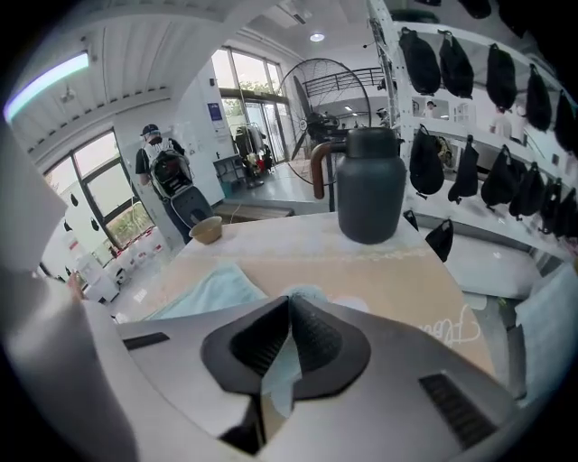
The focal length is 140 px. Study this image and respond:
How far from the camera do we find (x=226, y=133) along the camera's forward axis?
273.3 centimetres

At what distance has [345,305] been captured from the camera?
0.599 ft

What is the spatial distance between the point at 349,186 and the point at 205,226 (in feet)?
1.518

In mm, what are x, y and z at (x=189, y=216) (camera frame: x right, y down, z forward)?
(-957, -124, 1091)

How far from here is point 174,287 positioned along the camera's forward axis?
0.265 metres

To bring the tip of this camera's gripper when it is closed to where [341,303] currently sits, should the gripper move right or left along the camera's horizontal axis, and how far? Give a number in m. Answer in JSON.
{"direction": "right", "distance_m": 0.083}

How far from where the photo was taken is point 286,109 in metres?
4.275

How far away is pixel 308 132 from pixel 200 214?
1.166 meters

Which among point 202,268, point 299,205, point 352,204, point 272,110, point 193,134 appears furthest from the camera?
point 272,110

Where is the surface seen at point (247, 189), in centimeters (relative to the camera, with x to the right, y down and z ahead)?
(-99.6, -89.6, 286.9)

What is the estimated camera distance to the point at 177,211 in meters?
1.016

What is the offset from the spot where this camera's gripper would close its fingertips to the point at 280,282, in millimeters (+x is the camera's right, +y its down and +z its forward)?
(-14, 46, 135)

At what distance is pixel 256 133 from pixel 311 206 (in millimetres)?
2946

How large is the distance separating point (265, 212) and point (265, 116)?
4.111 meters

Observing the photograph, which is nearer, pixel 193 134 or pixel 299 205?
pixel 299 205

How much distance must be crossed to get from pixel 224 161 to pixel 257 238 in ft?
10.355

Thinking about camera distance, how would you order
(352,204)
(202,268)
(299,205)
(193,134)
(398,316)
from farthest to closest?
(193,134) > (299,205) > (202,268) > (352,204) > (398,316)

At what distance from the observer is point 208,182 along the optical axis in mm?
2399

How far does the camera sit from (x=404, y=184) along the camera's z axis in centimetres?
19.6

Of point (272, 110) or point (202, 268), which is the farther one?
point (272, 110)

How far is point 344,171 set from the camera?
0.233m

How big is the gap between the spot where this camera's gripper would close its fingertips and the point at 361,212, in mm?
212

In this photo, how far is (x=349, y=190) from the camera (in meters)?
0.239

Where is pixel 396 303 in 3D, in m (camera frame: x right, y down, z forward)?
(0.156, 0.112, 0.161)

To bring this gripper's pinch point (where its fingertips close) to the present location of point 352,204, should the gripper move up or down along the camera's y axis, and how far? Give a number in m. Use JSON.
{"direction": "up", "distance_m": 0.102}

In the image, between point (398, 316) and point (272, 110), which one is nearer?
point (398, 316)

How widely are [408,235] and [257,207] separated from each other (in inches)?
76.81
